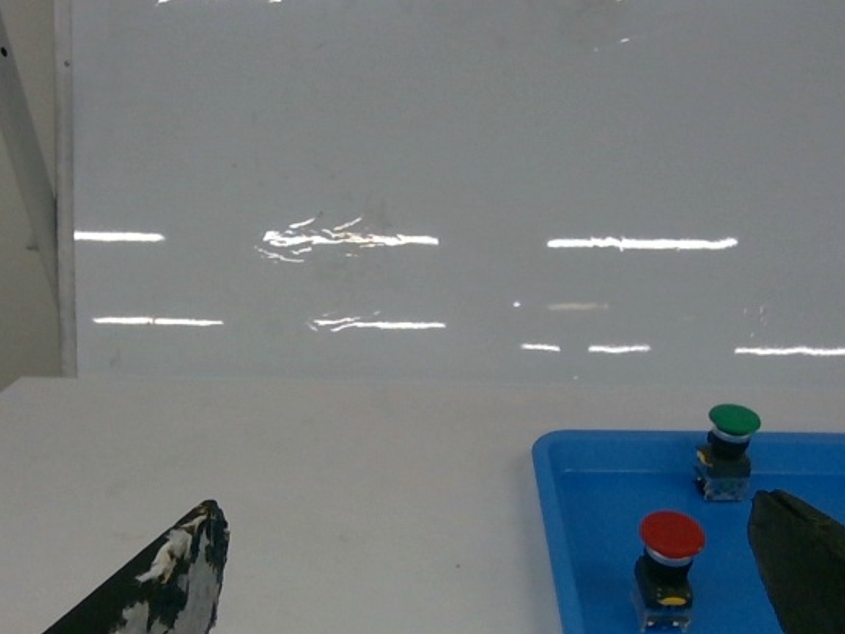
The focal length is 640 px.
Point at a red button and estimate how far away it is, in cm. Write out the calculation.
Position in the image: (674, 535)
Edge pixels: (641, 525), (702, 545)
Span in pixels = sqrt((702 - 641)**2 + (545 - 525)**2) = 64 px
Actual span ~ 3.7 cm
Depth = focal length * actual span / span in pixels = 640 * 3.7 / 64 = 37.0 cm
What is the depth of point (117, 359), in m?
0.738
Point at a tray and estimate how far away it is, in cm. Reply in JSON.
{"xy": [568, 612], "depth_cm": 39.3}
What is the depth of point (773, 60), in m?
0.666
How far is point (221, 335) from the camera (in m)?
0.733
